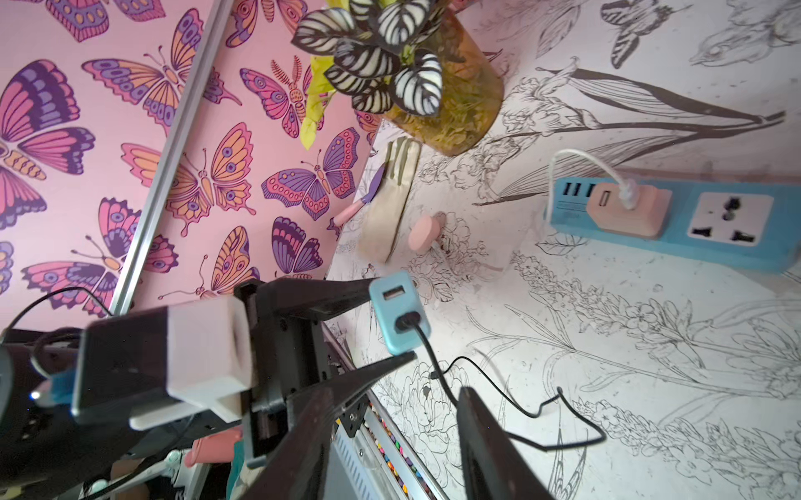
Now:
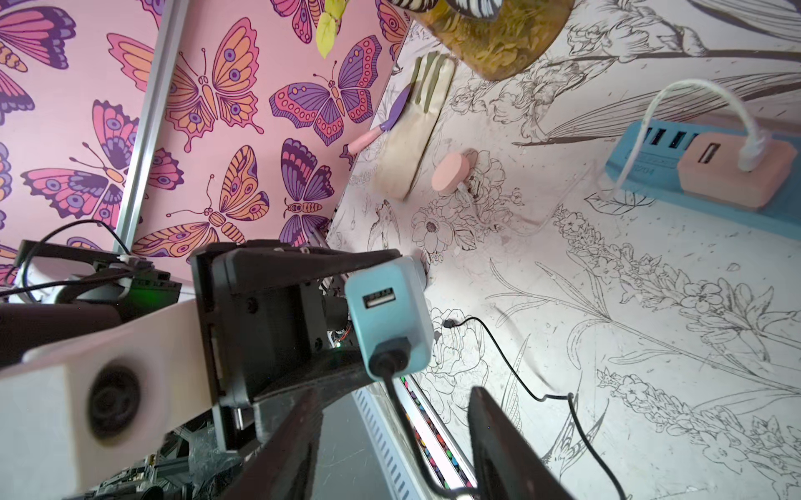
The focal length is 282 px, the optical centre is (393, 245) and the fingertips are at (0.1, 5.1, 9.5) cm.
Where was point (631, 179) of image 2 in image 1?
[566, 224]
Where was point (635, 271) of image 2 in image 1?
[585, 302]
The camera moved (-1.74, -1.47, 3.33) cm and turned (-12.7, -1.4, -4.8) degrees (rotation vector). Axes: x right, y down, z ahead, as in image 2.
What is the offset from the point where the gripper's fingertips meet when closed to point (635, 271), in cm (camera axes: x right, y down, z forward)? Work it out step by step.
Match in image 1: (585, 302)
Lens distortion: small
Without the rotation = (585, 302) rotated by (12.7, 1.4, 4.8) degrees = (587, 255)
Shift in x = 587 - 635 = -48 px
Pixels from centre = 587 - 393 = 194 px
Depth = (focal length × move right - pixels from centre × move ahead) / shift = (282 × (-1.74) - 194 × 3.33) / (-48) = (-490.68 - 646.02) / (-48) = -1136.7 / (-48) = 23.7 cm
Right of the camera = (x - centre x) × depth / focal length = (635 - 393) × 23.7 / 282 = 20.3 cm
Down from the camera = (y - centre y) × depth / focal length = (271 - 245) × 23.7 / 282 = 2.2 cm
From the fingertips = (right, down, depth) - fingertips = (20.3, 2.2, 23.7) - (0.1, 5.1, 9.5) = (20.2, -2.9, 14.2) cm
Would closing now pinch that exact spot? no
